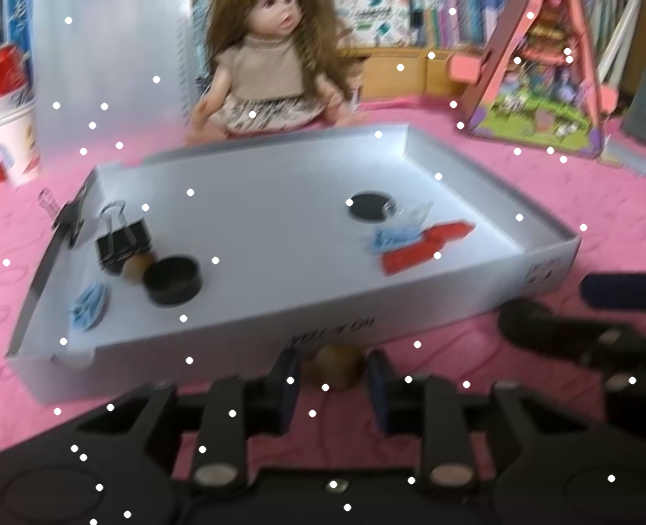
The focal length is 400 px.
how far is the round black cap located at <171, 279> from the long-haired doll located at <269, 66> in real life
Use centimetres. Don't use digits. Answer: Thirty-three centimetres
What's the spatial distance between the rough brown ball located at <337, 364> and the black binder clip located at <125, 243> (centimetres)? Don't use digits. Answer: Fifteen centimetres
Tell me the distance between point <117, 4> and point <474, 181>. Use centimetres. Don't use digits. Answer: Forty-seven centimetres
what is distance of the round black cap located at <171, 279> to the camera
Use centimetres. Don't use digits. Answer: Twenty-two centimetres
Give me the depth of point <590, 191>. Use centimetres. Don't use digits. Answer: Thirty-four centimetres
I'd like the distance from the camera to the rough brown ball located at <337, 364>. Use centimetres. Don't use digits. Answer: Sixteen centimetres
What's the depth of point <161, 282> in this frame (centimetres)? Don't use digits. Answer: Twenty-one centimetres
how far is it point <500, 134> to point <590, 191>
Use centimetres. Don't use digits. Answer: Fourteen centimetres
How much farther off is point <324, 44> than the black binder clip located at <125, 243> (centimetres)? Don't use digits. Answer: Twenty-three centimetres
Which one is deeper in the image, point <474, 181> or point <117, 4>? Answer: Point <117, 4>
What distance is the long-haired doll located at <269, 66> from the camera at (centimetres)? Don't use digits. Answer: Forty-four centimetres
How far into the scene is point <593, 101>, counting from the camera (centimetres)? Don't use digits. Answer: Thirty-eight centimetres
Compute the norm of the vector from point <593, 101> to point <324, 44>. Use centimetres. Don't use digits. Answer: Thirty-four centimetres
